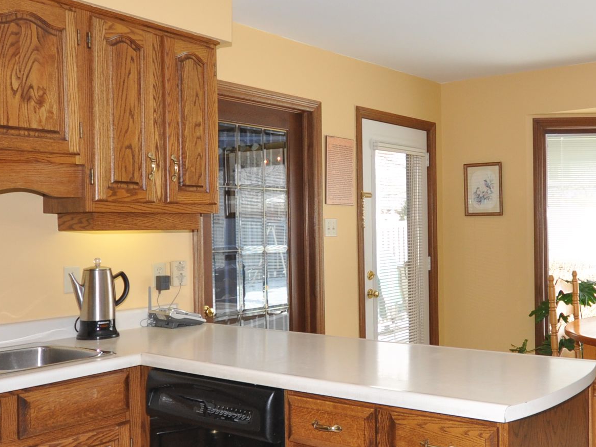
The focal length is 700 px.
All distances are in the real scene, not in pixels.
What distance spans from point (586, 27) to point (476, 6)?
769 mm

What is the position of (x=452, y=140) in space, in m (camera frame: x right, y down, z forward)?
(1.21, -0.65, 5.30)

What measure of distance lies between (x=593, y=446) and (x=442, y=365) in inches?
67.5

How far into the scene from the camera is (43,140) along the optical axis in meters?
2.84

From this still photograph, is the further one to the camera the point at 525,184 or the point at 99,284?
the point at 525,184

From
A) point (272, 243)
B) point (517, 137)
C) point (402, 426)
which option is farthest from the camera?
point (517, 137)

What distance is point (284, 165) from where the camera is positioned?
14.1 feet

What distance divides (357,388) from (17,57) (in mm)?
1755

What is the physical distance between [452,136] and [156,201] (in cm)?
282

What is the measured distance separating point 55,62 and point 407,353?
1713mm

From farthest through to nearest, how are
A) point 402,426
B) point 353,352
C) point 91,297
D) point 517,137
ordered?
1. point 517,137
2. point 91,297
3. point 353,352
4. point 402,426

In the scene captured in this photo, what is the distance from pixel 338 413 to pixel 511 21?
2.56 metres

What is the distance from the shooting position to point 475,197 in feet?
16.8

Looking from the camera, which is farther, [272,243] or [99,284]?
[272,243]

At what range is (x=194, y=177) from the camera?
3338 millimetres

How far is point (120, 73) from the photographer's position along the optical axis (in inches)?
121

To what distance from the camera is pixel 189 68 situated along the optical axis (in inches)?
131

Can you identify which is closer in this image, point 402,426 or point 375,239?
point 402,426

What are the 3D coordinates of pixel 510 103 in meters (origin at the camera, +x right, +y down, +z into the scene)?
(1.58, -0.89, 4.97)

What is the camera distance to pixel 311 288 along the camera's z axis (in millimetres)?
4277

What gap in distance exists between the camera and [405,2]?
348cm

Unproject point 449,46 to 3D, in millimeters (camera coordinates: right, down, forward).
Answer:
(962, -1109, 4285)

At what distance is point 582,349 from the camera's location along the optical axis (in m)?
3.61
